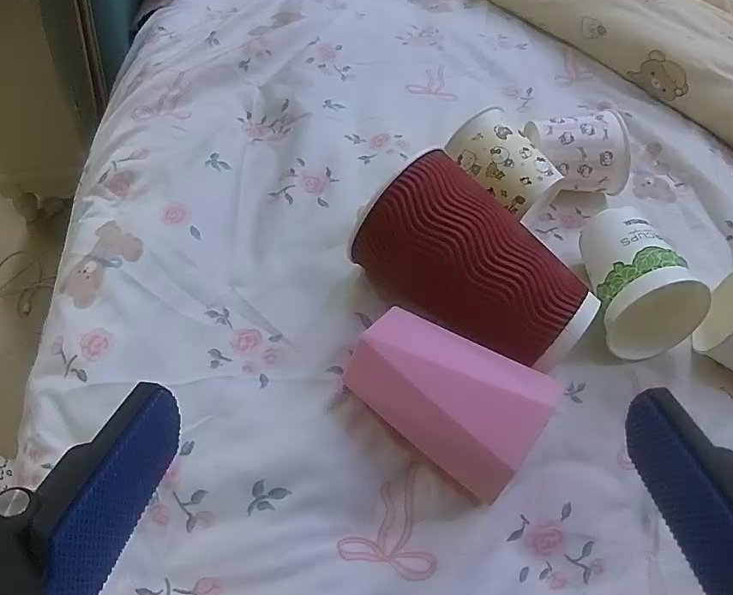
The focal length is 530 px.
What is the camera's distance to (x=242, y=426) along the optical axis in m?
0.265

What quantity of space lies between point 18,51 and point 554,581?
0.842m

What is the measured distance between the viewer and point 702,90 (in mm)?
424

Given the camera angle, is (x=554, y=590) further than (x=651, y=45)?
No

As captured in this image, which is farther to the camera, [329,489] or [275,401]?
[275,401]

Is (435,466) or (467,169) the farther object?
(467,169)

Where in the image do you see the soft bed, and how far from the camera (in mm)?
(244, 101), 414 mm

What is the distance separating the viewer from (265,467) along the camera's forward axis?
254mm

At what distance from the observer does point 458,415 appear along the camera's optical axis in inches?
9.00

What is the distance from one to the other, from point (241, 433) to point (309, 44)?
380 mm

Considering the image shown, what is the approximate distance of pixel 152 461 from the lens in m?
0.103

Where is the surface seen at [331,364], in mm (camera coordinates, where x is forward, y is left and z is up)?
(293, 20, -37)

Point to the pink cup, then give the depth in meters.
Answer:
[454, 402], 0.231 meters

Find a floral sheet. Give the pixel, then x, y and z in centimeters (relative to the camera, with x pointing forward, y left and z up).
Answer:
(244, 169), at (37.1, 9.0, 9.2)

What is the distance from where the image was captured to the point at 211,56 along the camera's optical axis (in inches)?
17.07

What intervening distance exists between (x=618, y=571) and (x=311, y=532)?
0.161 meters

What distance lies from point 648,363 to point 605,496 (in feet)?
0.318

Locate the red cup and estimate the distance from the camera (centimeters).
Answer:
(471, 259), 27.0 centimeters

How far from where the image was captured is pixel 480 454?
22.5 cm

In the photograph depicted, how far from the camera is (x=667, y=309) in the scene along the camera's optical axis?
0.278m

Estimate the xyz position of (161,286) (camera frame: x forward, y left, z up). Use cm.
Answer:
(29.8, 12.2, 0.5)
